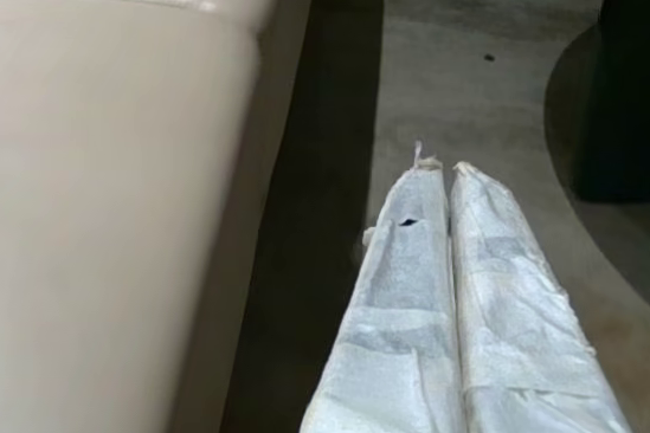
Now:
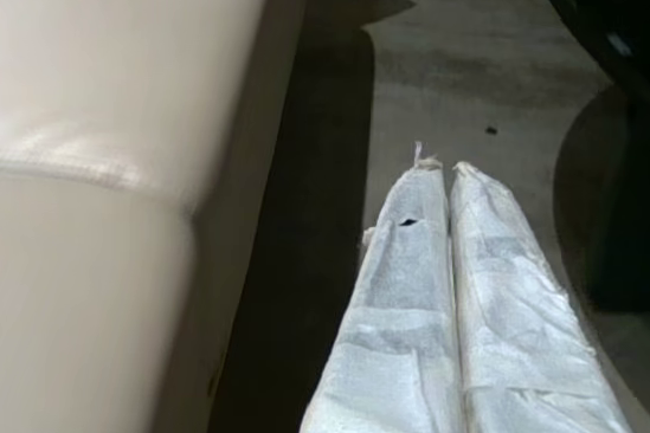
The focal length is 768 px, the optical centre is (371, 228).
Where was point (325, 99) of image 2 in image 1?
[339, 31]
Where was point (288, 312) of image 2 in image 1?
[311, 197]
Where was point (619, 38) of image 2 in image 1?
out of view
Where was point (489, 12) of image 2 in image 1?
out of view
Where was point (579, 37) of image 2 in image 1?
out of view
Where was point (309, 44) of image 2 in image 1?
out of view
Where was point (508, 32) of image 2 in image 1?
out of view
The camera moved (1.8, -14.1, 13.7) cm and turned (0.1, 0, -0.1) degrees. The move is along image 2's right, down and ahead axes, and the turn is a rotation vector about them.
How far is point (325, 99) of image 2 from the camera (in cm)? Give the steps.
Same point in image 1: (339, 31)
Lens distortion: small
With the camera's turn undone = (339, 31) rotated by (-0.1, 0, 0.1) degrees = (339, 32)
Disparity in y = 32 - 99 = -67 px
Pixels from centre = 32 - 228 = -196 px
Depth = (focal length · move down - pixels from centre · move ahead) / disparity = (768 · (-14.1) - (-196) · 13.7) / (-67) = (-10828.8 - (-2685.2)) / (-67) = -8143.6 / (-67) = 121.5 cm
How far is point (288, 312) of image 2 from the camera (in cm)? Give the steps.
Same point in image 1: (311, 197)
Lens distortion: small
With the camera's turn undone = (311, 197) rotated by (-0.1, 0, 0.1) degrees = (311, 198)
Disparity in y = 198 - 312 = -114 px
Pixels from centre = 198 - 228 = -30 px
Depth = (focal length · move down - pixels from centre · move ahead) / disparity = (768 · (-14.1) - (-30) · 13.7) / (-114) = (-10828.8 - (-411)) / (-114) = -10417.8 / (-114) = 91.4 cm
